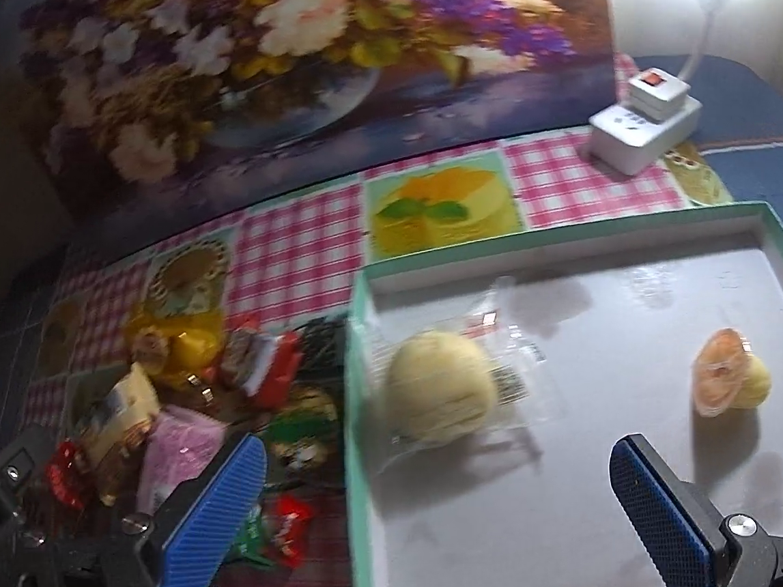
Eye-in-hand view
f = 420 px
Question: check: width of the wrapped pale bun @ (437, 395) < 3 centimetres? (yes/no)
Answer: No

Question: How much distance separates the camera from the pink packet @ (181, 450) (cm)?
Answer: 19.3 centimetres

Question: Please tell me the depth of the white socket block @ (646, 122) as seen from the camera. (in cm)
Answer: 27.3 centimetres

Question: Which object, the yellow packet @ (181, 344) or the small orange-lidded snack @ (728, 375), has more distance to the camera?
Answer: The yellow packet

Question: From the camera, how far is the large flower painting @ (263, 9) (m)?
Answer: 0.241 metres

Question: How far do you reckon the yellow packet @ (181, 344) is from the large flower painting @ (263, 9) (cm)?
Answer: 25.9 centimetres

